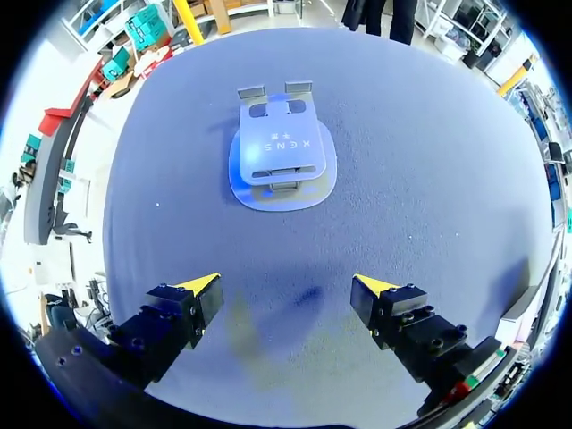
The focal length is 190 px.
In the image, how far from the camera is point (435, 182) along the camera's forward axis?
135mm

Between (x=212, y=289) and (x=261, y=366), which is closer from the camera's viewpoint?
(x=212, y=289)

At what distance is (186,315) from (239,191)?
9.6 cm

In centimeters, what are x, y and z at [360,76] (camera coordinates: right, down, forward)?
(7.9, -14.3, 15.5)

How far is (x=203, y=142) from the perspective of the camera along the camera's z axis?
148mm

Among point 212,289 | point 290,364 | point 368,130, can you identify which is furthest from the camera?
point 368,130

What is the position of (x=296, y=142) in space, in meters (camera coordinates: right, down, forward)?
(0.006, -0.046, 0.124)

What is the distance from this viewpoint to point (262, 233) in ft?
0.440

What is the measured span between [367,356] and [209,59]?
1.192 feet

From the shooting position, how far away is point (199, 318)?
75 mm

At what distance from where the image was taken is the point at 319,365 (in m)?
0.115

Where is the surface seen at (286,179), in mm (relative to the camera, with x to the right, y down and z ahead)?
(-1, -20, 120)

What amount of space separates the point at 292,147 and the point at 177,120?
0.130 meters

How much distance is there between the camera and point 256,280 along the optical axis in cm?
12.9

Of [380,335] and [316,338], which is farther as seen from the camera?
[316,338]

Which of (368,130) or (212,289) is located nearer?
(212,289)

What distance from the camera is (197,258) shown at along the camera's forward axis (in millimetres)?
133

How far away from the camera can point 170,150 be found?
149mm

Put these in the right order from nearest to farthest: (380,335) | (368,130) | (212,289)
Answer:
(380,335) < (212,289) < (368,130)

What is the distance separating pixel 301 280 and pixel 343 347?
0.232ft

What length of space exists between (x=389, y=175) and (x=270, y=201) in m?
0.098

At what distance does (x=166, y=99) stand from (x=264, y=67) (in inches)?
4.71

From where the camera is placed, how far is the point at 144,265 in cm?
13.3
